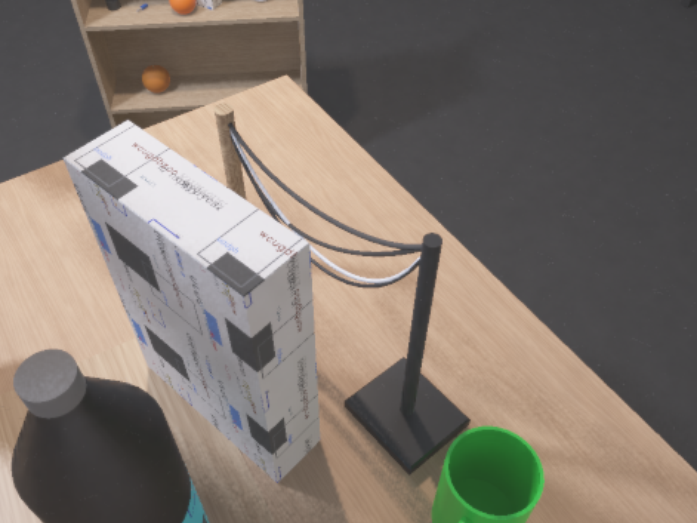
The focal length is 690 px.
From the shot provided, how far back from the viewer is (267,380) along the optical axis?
19.30 inches

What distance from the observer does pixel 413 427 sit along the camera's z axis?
0.639m

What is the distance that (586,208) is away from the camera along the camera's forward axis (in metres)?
2.125

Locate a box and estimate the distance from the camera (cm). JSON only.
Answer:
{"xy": [207, 292], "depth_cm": 44.6}

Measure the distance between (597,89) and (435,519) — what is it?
2261mm

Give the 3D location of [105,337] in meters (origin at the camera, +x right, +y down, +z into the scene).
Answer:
(-0.255, 0.080, 0.720)

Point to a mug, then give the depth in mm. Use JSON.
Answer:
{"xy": [490, 488], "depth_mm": 613}

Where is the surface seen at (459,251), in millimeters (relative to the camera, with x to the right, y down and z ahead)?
(128, -11, 802)

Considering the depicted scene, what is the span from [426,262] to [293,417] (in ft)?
0.596

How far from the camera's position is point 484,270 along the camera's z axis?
783mm

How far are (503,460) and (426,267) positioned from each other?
0.200 meters

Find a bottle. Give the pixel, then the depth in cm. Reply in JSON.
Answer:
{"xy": [114, 489], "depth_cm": 36.3}

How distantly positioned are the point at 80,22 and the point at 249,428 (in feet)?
5.051

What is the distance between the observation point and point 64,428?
341mm

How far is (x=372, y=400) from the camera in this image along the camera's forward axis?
0.657m

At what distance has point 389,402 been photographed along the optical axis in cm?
65.6

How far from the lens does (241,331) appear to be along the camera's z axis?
1.460 feet
